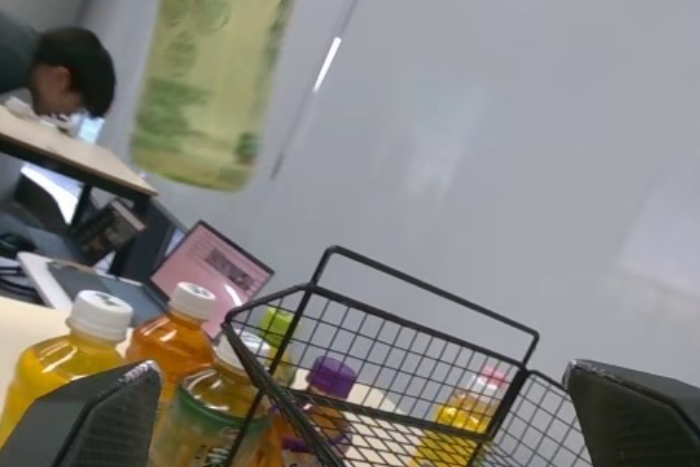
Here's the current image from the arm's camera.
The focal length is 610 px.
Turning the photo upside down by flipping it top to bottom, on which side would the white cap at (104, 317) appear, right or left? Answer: left
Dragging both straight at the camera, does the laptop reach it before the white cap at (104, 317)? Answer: no
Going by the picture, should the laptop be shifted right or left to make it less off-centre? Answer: right
